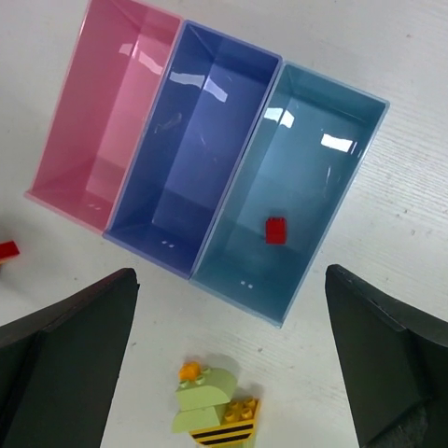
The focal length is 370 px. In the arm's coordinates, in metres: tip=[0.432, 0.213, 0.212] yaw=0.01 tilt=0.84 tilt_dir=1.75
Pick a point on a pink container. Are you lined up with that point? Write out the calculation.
Pink container: at (128, 36)
Where the gripper would land if lowered straight down: (274, 240)
Error right in the picture ≈ -0.121 m
Error up in the picture ≈ 0.175 m
Picture right, in the arm's axes = (cos(yaw), sin(yaw)) = (cos(0.01), sin(0.01)) = (1.000, 0.010)
Picture up, in the arm's axes = (-sin(yaw), cos(yaw)) = (-0.010, 1.000)
Move = error right · picture right + error up · picture up = -0.121 · (1.000, 0.010) + 0.175 · (-0.010, 1.000) = (-0.123, 0.174) m
New position = tip + move = (0.432, 0.213) + (-0.123, 0.174) = (0.309, 0.387) m
Length of the move = √((-0.123)² + 0.174²) = 0.213 m
Lined up (within 0.02 m)? 0.213 ≥ 0.02, so no
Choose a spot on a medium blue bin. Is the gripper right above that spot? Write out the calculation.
Medium blue bin: at (317, 128)
Where the gripper would land if lowered straight down: (274, 240)
Error right in the picture ≈ 0.037 m
Error up in the picture ≈ 0.093 m
Picture right, in the arm's axes = (cos(yaw), sin(yaw)) = (cos(0.01), sin(0.01)) = (1.000, 0.010)
Picture up, in the arm's axes = (-sin(yaw), cos(yaw)) = (-0.010, 1.000)
Move = error right · picture right + error up · picture up = 0.037 · (1.000, 0.010) + 0.093 · (-0.010, 1.000) = (0.036, 0.093) m
New position = tip + move = (0.432, 0.213) + (0.036, 0.093) = (0.468, 0.306) m
Length of the move = √(0.036² + 0.093²) = 0.100 m
Lined up (within 0.02 m)? 0.100 ≥ 0.02, so no
